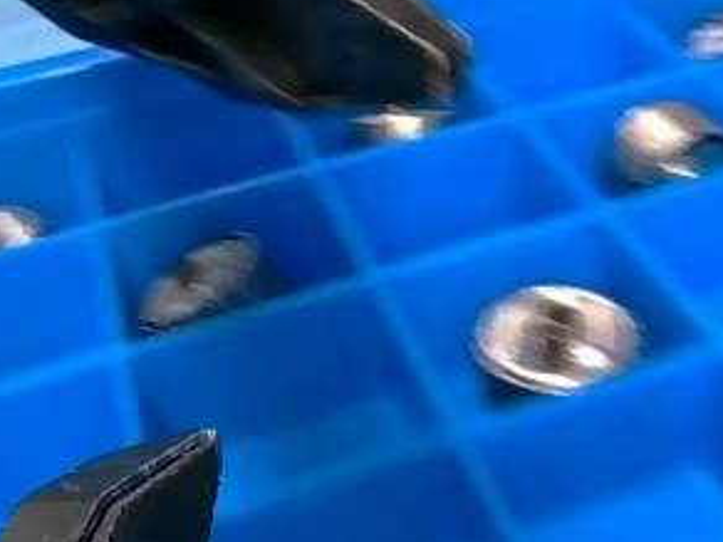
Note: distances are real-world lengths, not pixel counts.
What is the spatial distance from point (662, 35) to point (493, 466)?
169 millimetres

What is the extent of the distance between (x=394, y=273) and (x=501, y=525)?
0.214 feet

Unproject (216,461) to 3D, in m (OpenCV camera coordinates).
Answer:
(-0.015, 0.019, 0.099)

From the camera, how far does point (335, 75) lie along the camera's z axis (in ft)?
0.317

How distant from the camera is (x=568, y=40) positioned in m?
0.282

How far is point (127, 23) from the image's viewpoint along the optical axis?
0.356ft

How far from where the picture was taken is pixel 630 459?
178 mm

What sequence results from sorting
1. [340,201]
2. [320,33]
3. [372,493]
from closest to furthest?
[320,33] < [372,493] < [340,201]

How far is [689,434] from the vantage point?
17.8 cm

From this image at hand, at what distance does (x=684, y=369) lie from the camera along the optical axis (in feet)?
0.566

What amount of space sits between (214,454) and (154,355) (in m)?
0.096

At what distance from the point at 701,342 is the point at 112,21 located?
0.391 ft

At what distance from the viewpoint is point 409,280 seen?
0.203 metres

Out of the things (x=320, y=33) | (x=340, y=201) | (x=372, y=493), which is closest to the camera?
(x=320, y=33)

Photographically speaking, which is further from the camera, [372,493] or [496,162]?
[496,162]

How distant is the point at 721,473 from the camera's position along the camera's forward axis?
17.7cm

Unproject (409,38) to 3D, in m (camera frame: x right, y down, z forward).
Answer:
(0.004, -0.020, 0.087)

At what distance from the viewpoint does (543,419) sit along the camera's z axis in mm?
168

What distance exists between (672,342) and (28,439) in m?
0.127

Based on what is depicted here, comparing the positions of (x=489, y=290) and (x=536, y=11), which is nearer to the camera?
(x=489, y=290)

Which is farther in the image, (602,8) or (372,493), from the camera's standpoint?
(602,8)

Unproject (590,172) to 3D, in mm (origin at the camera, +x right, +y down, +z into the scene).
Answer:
(58, -25, 245)

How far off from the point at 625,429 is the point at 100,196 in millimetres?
151
